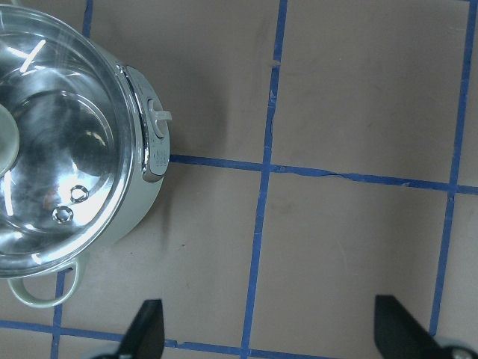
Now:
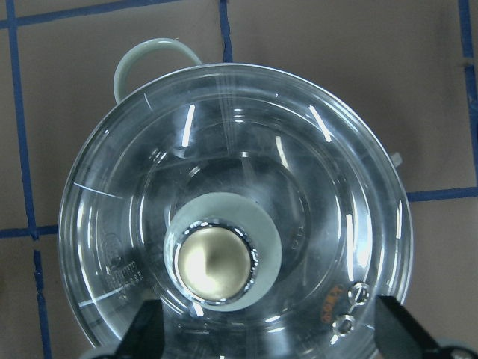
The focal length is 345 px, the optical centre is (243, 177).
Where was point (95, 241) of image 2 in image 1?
out of view
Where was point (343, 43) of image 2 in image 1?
[183, 26]
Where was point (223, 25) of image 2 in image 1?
out of view
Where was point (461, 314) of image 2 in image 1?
[230, 262]
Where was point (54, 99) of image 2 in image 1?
out of view
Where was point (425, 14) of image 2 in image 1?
[251, 18]
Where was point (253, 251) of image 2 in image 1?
out of view
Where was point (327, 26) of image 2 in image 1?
[173, 10]
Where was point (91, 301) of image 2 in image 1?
out of view
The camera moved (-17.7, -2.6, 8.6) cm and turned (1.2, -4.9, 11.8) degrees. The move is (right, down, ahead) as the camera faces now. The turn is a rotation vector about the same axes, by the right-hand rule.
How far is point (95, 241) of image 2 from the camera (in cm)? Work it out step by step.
Same point in image 1: out of view, so can't triangulate
Depth ≈ 25.8 cm
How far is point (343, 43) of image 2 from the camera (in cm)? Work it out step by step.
Same point in image 1: (183, 26)
Lens distortion: small
With the camera's turn undone = (183, 26) rotated by (-1.2, 4.9, -11.8) degrees = (185, 49)
Disparity in x = 185 - 343 = -158 px
Pixels from centre = 185 - 243 = -58 px
Depth = (focal length × move right - pixels from centre × move ahead) / disparity = (345 × (-17.7) - (-58) × 8.6) / (-158) = (-6106.5 - (-498.8)) / (-158) = -5607.7 / (-158) = 35.5 cm
